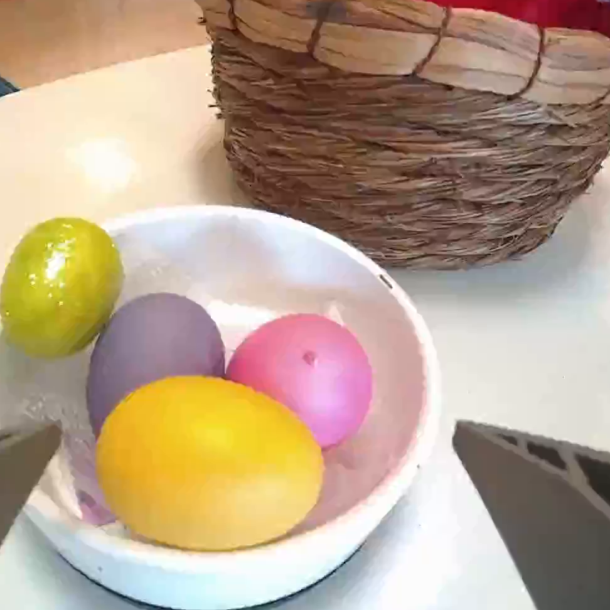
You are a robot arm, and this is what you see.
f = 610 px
The yellow egg at <203, 464> would fall on which page of a book spread, left or right, if the image is printed as-is?

Left.

To move the view from the yellow egg at <203, 464> over to the pink egg at <303, 360>, should the frame pan right or left?

Right.

Going by the picture, should the basket at <437, 135> be shifted right or left to make it less off-centre?

Left.

After applying np.flipud to the image, which would appear lower, the pink egg at <303, 360> or the yellow egg at <203, 464>?

The pink egg.

Seen through the front of a slide of this image, which side holds the basket at <437, 135>, left or right?

Right.

